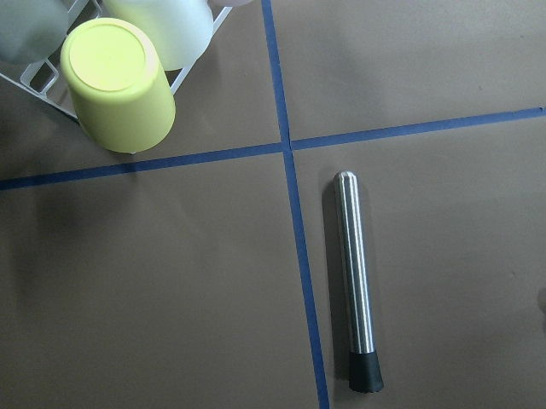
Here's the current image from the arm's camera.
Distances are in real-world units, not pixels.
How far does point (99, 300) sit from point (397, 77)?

It's about 369 millimetres.

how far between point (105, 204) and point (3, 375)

They're about 190 millimetres apart.

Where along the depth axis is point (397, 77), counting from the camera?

Around 403 millimetres.

